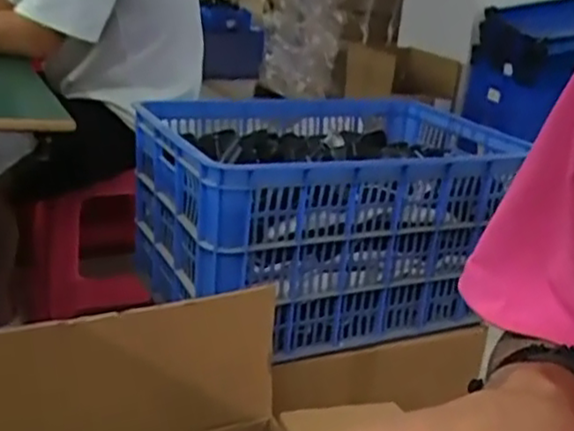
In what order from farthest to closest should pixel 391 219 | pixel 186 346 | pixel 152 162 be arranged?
pixel 152 162, pixel 391 219, pixel 186 346

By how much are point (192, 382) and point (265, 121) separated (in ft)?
1.815

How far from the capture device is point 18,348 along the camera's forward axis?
27.47 inches

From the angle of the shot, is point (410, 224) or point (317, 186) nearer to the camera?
point (317, 186)

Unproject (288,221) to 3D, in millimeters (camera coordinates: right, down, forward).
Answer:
(2, 8, 915)

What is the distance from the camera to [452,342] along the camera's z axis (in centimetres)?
110.8

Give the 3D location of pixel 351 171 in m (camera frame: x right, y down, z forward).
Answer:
(0.087, -0.059, 0.920)

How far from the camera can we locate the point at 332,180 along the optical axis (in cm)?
91.3

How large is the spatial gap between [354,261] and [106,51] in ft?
2.637

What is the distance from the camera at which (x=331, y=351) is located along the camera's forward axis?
102.3 cm

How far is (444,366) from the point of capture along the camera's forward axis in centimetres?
111.5

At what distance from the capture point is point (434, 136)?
1.272 meters

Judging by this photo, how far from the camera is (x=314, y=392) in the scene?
102.5 centimetres

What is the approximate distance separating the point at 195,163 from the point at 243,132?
0.982 ft

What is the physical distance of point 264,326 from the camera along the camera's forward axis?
2.692 feet

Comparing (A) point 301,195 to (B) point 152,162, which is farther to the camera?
(B) point 152,162

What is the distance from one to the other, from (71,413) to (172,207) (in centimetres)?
36.0

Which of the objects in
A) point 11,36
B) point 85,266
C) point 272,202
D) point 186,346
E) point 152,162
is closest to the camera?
point 186,346

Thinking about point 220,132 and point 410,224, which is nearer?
point 410,224

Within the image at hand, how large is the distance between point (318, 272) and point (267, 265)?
83 mm

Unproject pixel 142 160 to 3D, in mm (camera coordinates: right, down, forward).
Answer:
(-242, -92, 1163)

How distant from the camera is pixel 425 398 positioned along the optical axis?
1108mm

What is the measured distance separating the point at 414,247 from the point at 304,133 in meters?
0.329
